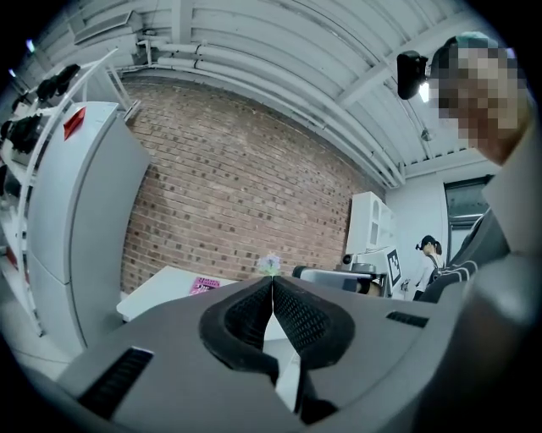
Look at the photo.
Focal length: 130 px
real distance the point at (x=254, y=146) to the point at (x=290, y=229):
0.91 m
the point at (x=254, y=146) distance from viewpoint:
1.19 m
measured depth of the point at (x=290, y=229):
1.27 m
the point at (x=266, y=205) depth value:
1.19 m
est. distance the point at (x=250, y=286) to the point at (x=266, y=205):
1.11 m
